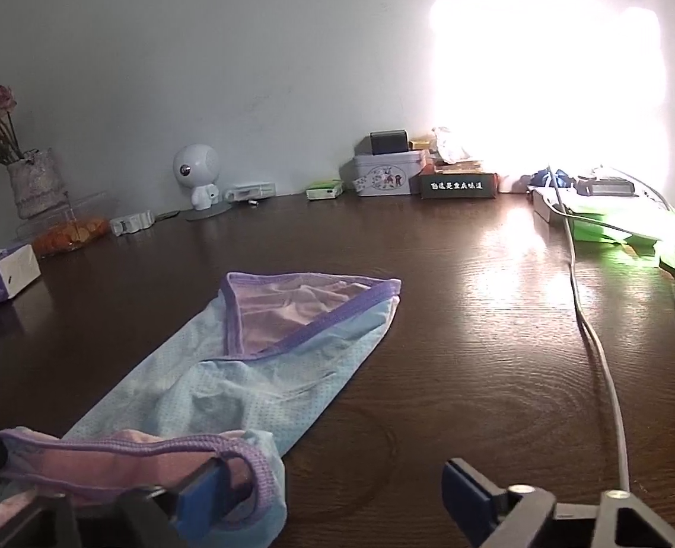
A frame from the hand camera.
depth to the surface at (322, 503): 17 cm
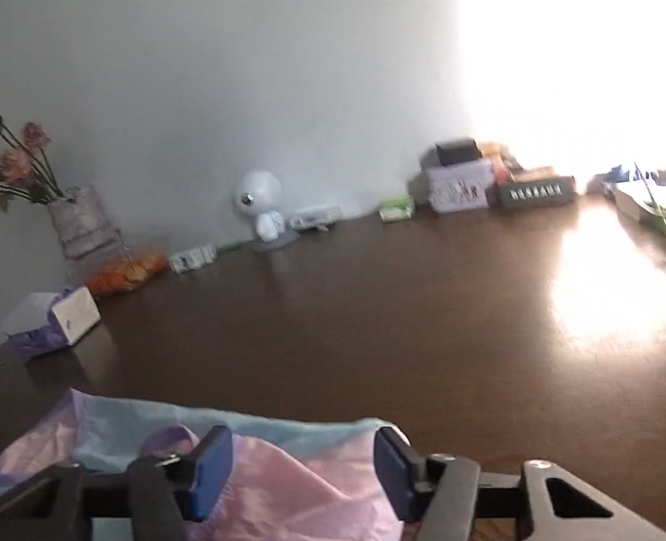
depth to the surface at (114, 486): 7 cm
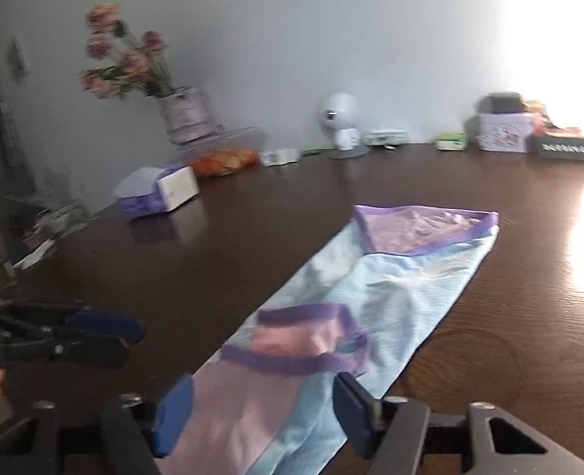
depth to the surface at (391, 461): 7 cm
